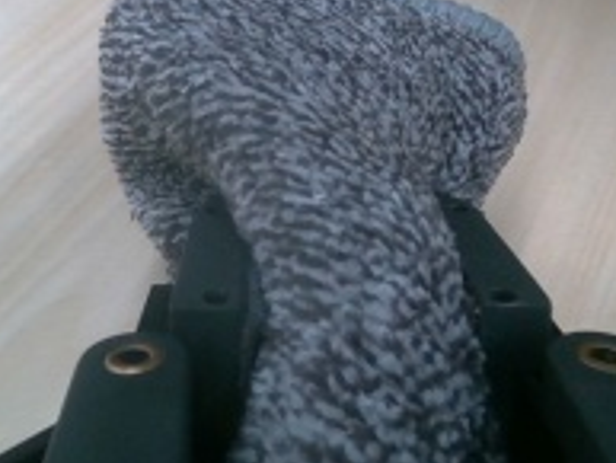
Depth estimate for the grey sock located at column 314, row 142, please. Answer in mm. 85 millimetres
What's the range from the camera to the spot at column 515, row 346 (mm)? 76 millimetres
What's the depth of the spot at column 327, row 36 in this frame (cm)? 10 centimetres
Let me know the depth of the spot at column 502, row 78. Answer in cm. 11 centimetres
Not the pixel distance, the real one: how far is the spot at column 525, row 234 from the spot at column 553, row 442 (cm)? 11 centimetres
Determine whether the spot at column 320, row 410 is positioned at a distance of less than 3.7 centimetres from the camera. no
